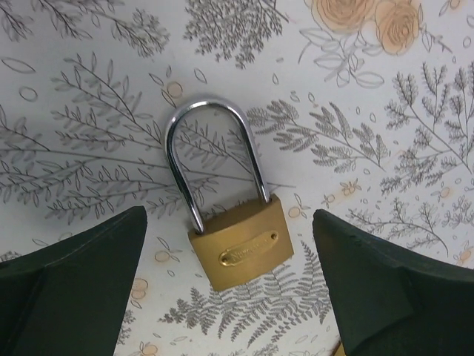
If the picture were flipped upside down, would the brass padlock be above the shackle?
yes
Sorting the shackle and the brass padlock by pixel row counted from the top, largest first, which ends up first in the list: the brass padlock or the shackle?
the brass padlock
